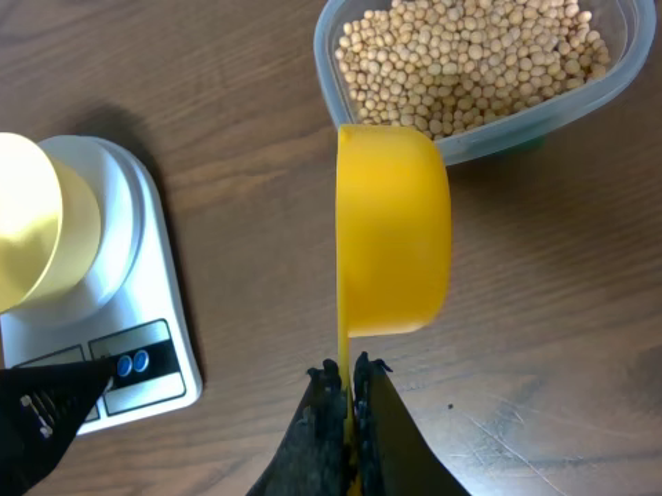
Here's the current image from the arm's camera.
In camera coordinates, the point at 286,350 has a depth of 30 centimeters.
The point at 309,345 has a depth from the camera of 30 centimeters.
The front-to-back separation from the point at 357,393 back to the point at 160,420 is 24 centimeters.
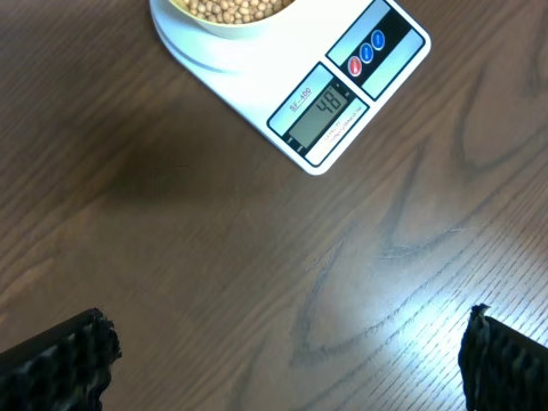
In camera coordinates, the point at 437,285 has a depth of 30 centimeters.
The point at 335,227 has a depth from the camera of 31 centimeters.
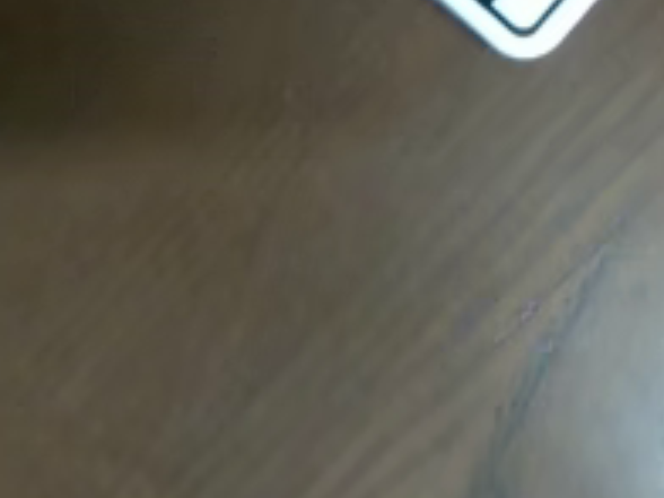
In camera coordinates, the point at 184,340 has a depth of 32 centimeters.
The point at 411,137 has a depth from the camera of 31 centimeters.
